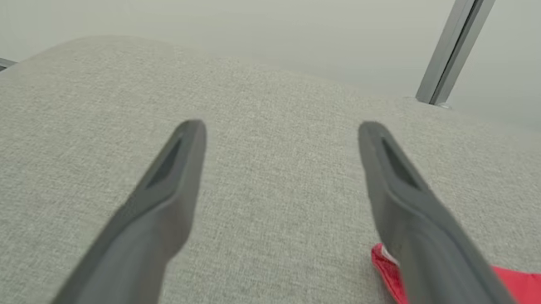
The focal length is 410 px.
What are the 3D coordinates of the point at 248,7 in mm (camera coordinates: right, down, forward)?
(-43, -279, 761)

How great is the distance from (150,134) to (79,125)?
0.181 feet

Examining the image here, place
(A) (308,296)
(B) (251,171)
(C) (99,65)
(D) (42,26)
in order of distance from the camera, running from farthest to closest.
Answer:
(D) (42,26), (C) (99,65), (B) (251,171), (A) (308,296)

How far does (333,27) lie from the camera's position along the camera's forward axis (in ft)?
2.439

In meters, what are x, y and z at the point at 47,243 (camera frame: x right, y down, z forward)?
(-0.121, 0.049, 0.232)

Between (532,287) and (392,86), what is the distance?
57.2 cm

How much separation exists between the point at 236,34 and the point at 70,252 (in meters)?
0.639

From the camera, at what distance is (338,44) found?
0.760m

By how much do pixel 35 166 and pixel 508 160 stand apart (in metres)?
0.400

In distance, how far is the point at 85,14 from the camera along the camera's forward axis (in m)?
0.859

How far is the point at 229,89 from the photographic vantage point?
1.350 feet

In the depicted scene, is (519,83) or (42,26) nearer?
(519,83)

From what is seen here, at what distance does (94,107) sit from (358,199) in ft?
0.752

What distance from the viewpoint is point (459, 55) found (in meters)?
0.734

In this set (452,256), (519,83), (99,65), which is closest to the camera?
(452,256)

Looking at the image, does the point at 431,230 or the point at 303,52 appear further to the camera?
the point at 303,52

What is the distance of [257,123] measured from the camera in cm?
36.3

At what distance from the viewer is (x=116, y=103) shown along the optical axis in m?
0.357

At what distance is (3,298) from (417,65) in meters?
0.718

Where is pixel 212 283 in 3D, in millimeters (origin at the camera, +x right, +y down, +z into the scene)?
(-30, 69, 226)

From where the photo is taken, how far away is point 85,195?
264 mm

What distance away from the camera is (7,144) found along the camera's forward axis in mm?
295
